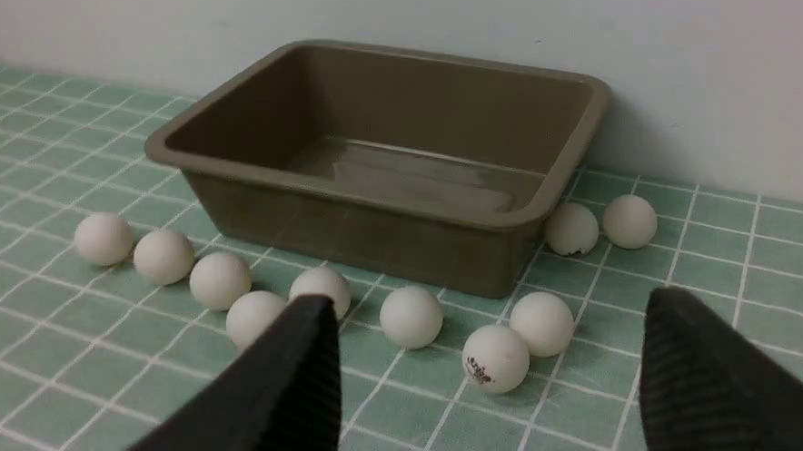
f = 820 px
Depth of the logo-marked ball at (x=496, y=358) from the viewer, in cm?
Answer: around 48.2 cm
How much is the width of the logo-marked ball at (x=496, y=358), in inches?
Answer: around 1.5 in
